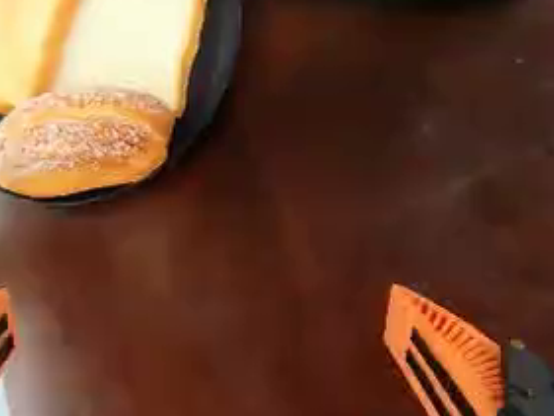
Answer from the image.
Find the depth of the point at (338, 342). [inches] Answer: 11.6 inches or so.
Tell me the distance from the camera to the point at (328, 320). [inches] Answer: It's 11.7 inches away.
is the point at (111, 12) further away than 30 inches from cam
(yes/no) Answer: No.
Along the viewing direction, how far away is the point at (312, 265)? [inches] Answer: Somewhere near 12.0 inches.
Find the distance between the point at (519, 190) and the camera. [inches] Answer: Estimated at 11.8 inches.
